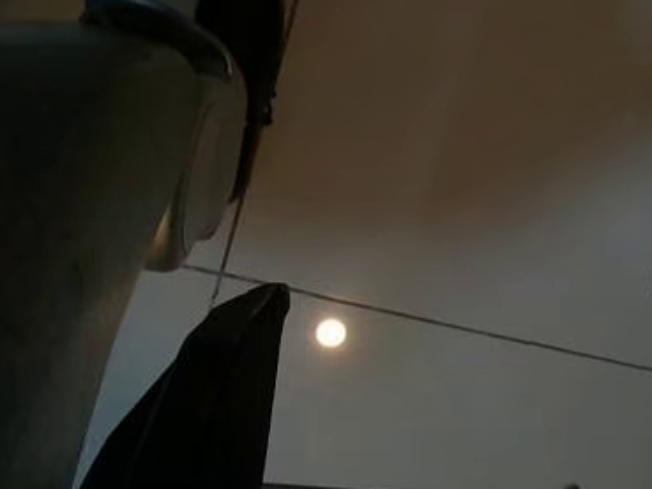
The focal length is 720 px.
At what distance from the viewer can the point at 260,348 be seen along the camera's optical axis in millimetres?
99

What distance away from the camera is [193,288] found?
2.202 feet

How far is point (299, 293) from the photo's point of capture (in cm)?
68.0

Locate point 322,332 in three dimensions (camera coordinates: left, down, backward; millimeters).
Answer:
(2, 84, -697)

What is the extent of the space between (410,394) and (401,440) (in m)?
0.055

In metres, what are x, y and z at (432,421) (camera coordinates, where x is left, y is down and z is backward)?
(-0.111, 0.183, -0.744)

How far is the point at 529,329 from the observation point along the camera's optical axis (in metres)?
0.714

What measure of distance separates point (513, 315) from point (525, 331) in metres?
0.024

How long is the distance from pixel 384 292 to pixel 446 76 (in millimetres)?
213

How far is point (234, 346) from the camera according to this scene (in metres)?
0.090

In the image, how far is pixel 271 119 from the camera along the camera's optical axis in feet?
2.001

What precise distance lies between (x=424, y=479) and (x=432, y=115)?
0.394 meters

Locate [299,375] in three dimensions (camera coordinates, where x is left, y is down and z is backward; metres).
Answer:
(0.024, 0.127, -0.713)

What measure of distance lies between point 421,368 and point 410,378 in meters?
0.015

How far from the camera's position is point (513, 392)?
740 millimetres

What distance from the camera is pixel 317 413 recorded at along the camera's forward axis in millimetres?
730

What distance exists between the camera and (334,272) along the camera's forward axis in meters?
0.675
